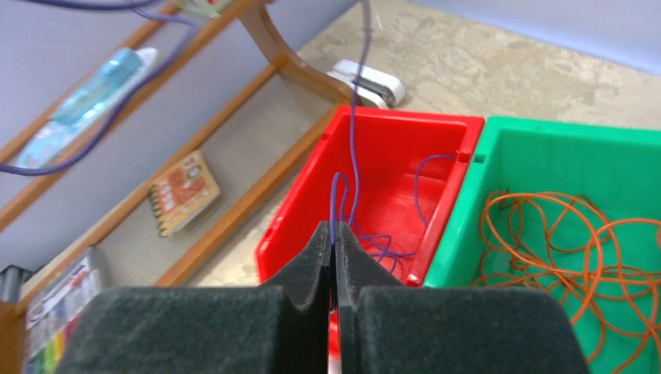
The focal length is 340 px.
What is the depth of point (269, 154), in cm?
40.8
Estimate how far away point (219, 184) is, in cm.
41.1
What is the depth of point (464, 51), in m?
0.373
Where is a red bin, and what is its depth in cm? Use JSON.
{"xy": [393, 160], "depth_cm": 30.4}
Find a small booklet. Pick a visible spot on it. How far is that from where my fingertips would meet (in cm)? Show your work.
Where the fingertips would meet: at (333, 227), depth: about 15.0 cm
Small booklet: at (182, 190), depth: about 40.6 cm
Forward = object depth - fingertip depth = 40.6 - 15.0 = 25.6 cm
Right of the fingertips: about -18.4 cm
Down from the fingertips: about -1.8 cm
Distance = sqrt(forward^2 + right^2 + down^2) = sqrt(25.6^2 + (-18.4)^2 + (-1.8)^2) = 31.6 cm
